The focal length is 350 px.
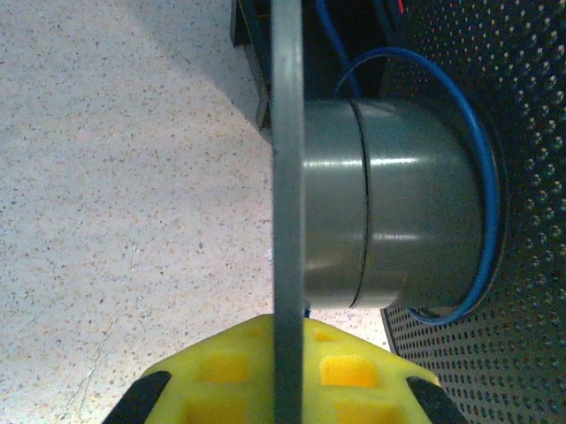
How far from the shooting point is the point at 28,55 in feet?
1.025

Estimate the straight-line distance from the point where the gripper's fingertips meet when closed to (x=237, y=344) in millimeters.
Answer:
22

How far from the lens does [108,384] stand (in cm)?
28.5

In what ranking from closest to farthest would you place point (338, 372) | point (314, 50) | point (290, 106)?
point (290, 106) → point (338, 372) → point (314, 50)

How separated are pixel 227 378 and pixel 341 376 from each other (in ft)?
0.081

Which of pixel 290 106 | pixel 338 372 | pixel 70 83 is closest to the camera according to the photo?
pixel 290 106

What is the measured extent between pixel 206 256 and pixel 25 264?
0.151 m

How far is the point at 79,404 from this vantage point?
0.280 metres

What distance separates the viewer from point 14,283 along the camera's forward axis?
11.21 inches

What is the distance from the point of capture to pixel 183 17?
0.342 metres

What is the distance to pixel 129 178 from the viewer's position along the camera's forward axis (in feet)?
1.022

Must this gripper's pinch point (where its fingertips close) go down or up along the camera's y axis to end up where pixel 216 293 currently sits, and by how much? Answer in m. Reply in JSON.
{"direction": "down", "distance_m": 0.040}

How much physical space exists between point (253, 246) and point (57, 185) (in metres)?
0.181

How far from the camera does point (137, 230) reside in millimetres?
306

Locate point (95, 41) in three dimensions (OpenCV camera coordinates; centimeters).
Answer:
(-17.9, -16.2, 32.4)

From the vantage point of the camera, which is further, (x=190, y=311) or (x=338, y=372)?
(x=190, y=311)

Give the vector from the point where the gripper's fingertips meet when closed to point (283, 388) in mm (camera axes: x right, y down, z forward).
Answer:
(-1, -9, -44)

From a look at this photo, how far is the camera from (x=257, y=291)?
0.315 metres

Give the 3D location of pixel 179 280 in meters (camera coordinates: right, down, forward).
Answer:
(-0.092, 0.061, 0.306)

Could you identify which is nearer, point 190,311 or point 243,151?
point 190,311

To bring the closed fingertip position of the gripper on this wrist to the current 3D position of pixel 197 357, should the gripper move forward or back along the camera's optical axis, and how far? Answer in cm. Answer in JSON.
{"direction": "back", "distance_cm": 2.3}

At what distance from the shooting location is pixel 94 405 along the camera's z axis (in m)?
0.281

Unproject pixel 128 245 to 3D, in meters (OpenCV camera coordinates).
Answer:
(-0.136, 0.030, 0.303)

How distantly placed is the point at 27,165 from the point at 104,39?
138 millimetres

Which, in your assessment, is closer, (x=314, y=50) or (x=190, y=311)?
(x=190, y=311)

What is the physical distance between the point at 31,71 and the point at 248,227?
0.798 feet

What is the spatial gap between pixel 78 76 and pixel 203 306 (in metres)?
0.242
